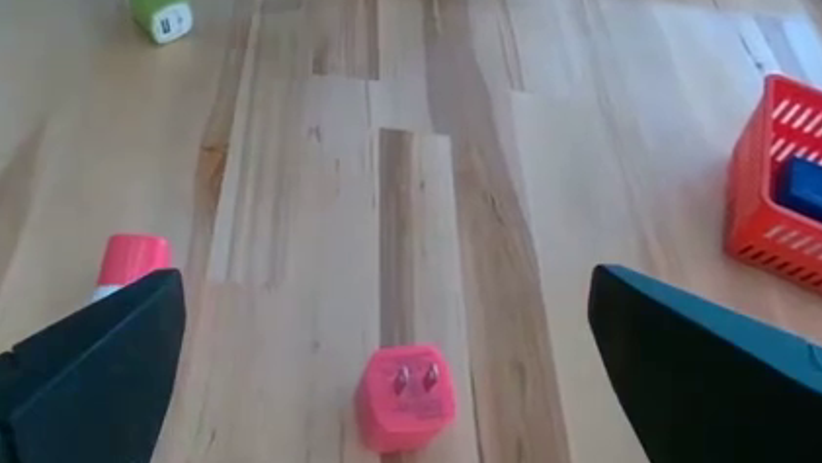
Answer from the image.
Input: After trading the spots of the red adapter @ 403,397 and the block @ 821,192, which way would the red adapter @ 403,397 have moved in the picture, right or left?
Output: right
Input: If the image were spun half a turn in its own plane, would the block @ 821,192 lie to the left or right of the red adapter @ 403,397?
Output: left
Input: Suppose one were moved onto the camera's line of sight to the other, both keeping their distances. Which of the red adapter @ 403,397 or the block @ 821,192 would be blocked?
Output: the block
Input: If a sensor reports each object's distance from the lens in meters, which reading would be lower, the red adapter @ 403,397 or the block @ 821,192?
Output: the red adapter
